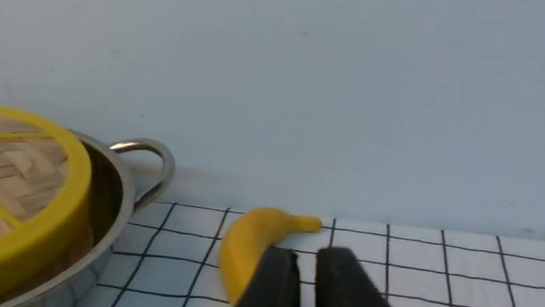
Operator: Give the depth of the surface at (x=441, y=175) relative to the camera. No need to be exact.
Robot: 0.59m.
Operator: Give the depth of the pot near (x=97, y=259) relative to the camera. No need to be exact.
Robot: 0.41m.
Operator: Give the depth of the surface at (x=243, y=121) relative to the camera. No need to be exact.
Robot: 0.58m.
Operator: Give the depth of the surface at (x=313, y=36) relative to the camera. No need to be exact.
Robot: 0.54m.
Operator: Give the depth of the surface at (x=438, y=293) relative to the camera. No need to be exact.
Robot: 0.52m.
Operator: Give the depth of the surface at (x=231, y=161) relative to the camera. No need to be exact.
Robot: 0.60m.
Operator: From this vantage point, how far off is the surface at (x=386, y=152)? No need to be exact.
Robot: 0.58m.
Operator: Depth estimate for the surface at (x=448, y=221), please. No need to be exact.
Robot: 0.61m.
